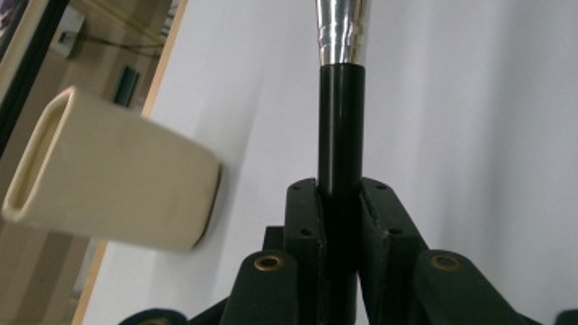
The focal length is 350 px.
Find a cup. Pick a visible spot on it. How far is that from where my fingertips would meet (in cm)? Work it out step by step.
Where the fingertips would meet: pixel (331, 211), depth: about 11.4 cm
Cup: pixel (111, 182), depth: about 20.1 cm
Forward = object depth - fingertip depth = 20.1 - 11.4 = 8.7 cm
Right of the fingertips: about -12.0 cm
Down from the fingertips: about -1.1 cm
Total distance = sqrt(forward^2 + right^2 + down^2) = sqrt(8.7^2 + (-12.0)^2 + (-1.1)^2) = 14.9 cm
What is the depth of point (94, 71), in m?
1.272
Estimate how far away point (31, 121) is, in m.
1.137
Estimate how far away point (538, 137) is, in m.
0.127
